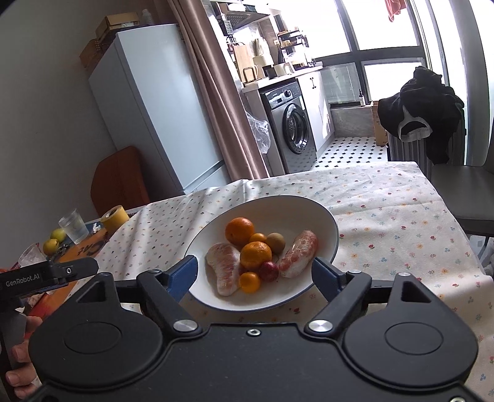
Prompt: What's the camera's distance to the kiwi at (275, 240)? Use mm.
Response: 295 mm

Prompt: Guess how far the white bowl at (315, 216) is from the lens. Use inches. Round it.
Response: 12 in

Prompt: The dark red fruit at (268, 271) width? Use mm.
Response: 24 mm

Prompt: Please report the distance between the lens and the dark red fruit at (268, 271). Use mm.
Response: 257 mm

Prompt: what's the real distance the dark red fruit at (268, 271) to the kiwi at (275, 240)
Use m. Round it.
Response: 0.05 m

